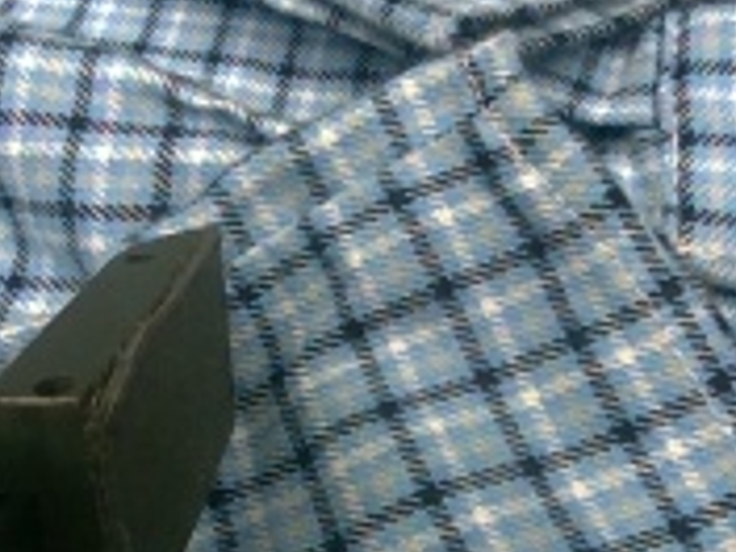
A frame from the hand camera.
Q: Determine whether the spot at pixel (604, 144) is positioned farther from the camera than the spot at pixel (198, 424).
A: yes
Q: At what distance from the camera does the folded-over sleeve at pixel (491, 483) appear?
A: 9.7 cm
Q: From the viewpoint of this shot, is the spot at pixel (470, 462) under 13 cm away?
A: yes
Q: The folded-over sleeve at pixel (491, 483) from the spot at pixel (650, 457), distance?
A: 1.8 cm
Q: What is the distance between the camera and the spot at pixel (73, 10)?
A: 14.0 cm
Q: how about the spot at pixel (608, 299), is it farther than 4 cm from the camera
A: yes
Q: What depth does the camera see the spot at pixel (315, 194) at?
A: 11.1 cm
